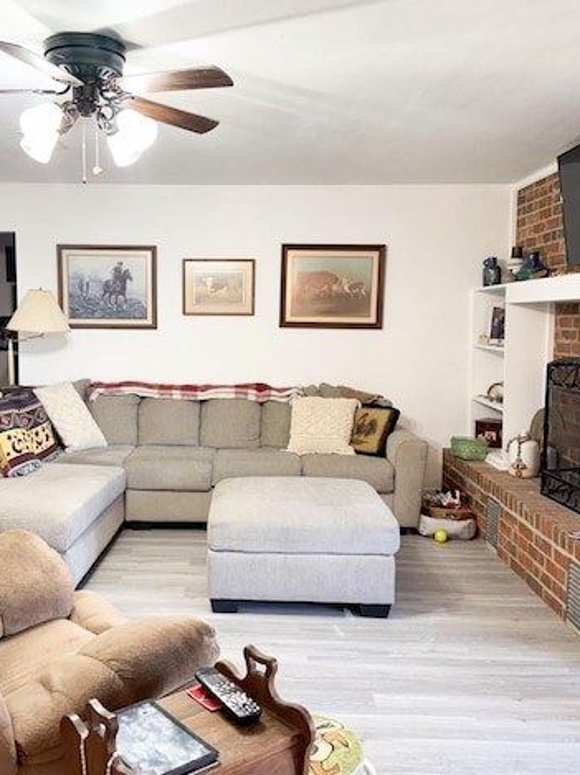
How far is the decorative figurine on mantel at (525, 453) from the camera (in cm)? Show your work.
Opposite edges: (524, 433), (524, 478)
Actual span across the view ≈ 26.8 cm
Span in the image = 478 - 433 = 45 px
Focal length ≈ 670 px
Distance = focal length · actual span / span in the image = 670 · 26.8 / 45 = 399.0 cm
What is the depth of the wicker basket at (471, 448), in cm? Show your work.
Opposite edges: (450, 447), (488, 450)
Actual span across the view ≈ 25.9 cm
Span in the image = √((488 - 450)² + (450 - 447)²) = 38 px
Distance = focal length · actual span / span in the image = 670 · 25.9 / 38 = 456.7 cm
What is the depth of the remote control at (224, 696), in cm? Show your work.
Opposite edges: (201, 668), (256, 723)
Actual span across the view ≈ 17.3 cm
Span in the image = √((256 - 201)² + (723 - 668)²) = 78 px
Distance = focal length · actual span / span in the image = 670 · 17.3 / 78 = 148.6 cm
